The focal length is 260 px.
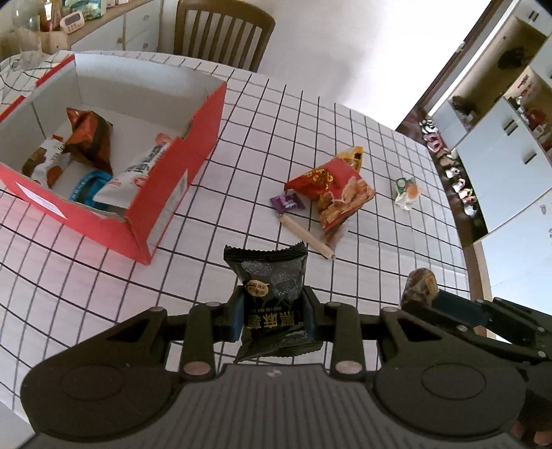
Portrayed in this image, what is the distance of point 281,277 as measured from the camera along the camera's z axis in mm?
127

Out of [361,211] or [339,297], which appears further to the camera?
[361,211]

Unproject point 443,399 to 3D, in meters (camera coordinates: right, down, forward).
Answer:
(0.040, 0.039, 0.040)

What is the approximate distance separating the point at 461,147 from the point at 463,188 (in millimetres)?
428

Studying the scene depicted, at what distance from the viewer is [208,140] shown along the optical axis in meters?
0.302

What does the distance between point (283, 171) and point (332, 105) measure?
0.245 metres

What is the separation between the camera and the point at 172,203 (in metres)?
0.261

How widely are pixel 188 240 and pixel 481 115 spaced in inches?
112.06

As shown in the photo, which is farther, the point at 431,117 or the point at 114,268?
the point at 431,117

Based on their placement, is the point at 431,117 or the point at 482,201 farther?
the point at 431,117

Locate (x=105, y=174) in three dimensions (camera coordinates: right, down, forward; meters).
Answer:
(-0.200, -0.067, 0.256)

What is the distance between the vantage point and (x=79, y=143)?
8.95 inches

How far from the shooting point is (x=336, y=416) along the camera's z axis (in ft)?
0.142

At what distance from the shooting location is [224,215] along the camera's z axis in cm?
30.2

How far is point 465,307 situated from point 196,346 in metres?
0.197

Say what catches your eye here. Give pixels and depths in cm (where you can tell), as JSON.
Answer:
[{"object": "red box", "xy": [193, 152], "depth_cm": 26.5}, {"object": "black packet", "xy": [271, 286], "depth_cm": 12.6}, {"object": "chair", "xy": [224, 31], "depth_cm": 81.4}, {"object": "purple sweet", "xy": [286, 202], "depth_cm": 32.2}, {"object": "clear-wrapped cake", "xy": [407, 188]}, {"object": "red crisp bag", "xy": [333, 188], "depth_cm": 29.9}]

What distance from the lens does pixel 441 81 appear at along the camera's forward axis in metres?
2.054

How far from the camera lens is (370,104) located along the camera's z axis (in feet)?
3.554
